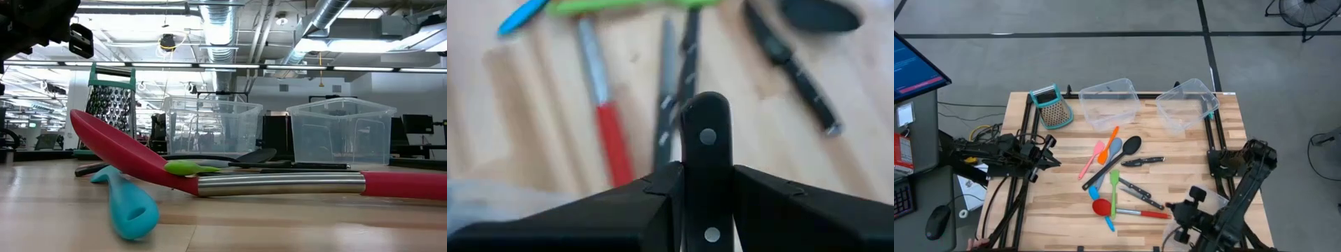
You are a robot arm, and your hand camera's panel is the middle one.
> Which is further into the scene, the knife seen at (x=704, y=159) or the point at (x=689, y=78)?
point at (x=689, y=78)
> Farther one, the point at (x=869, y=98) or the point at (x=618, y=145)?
point at (x=869, y=98)
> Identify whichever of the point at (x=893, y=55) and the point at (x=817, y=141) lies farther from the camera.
point at (x=893, y=55)
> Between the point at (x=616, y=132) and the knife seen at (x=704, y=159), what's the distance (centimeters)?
18.3
